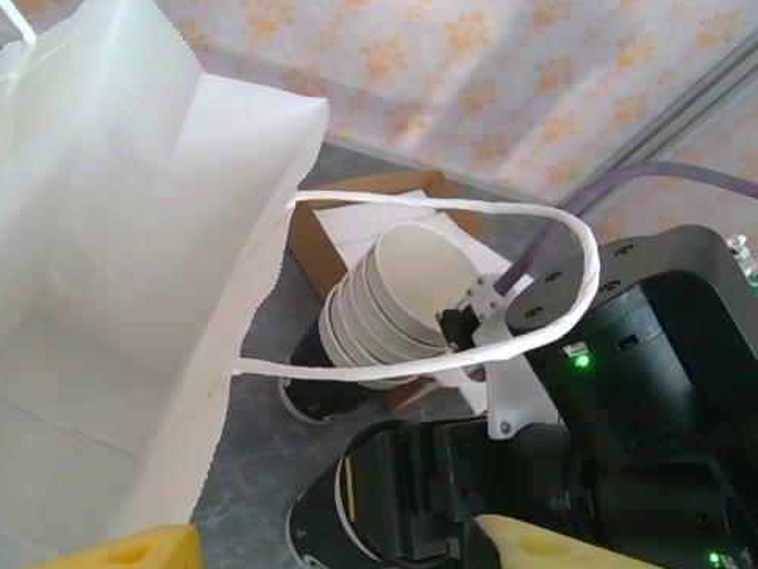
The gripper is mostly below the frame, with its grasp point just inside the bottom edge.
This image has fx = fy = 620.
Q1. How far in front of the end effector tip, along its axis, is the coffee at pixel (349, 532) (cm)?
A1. 19.0 cm ahead.

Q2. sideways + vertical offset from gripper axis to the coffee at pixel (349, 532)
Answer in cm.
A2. It's 0.9 cm right and 18.3 cm down.

